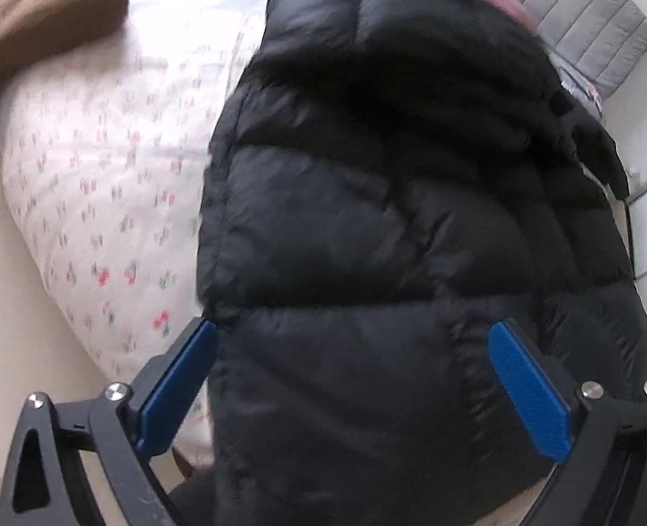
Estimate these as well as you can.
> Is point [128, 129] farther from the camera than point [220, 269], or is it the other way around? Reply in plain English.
Probably point [128, 129].
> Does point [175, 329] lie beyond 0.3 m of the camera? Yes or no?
no
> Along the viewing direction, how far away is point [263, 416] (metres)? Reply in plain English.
0.161 m from the camera.
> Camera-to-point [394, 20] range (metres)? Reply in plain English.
The depth is 0.232 m.
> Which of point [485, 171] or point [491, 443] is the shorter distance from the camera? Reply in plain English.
Should be point [491, 443].
